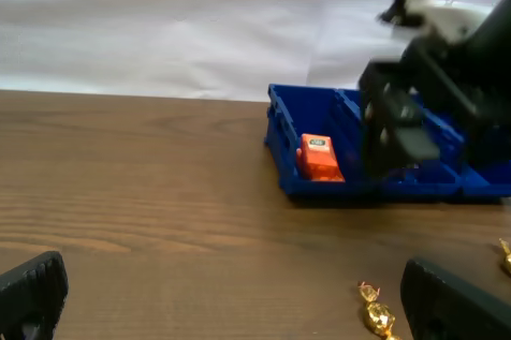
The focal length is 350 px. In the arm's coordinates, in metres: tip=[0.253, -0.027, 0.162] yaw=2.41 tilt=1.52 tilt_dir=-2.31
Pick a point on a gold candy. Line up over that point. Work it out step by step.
Gold candy: at (378, 316)
Going straight down, the gripper lands: below the image
Error right in the image ~ 0.127 m
Error up in the image ~ 0.109 m
Image right, in the arm's axes = (cos(yaw), sin(yaw)) = (cos(2.41), sin(2.41)) = (-0.744, 0.668)
Image up, in the arm's axes = (-sin(yaw), cos(yaw)) = (-0.668, -0.744)
Move = error right * image right + error up * image up = 0.127 * (-0.744, 0.668) + 0.109 * (-0.668, -0.744) = (-0.167, 0.004) m
New position = tip + move = (0.253, -0.027) + (-0.167, 0.004) = (0.086, -0.023) m
Length of the move = sqrt((-0.167)**2 + 0.004**2) = 0.167 m
Lined up already (within 0.02 m)? 0.167 >= 0.02, so no
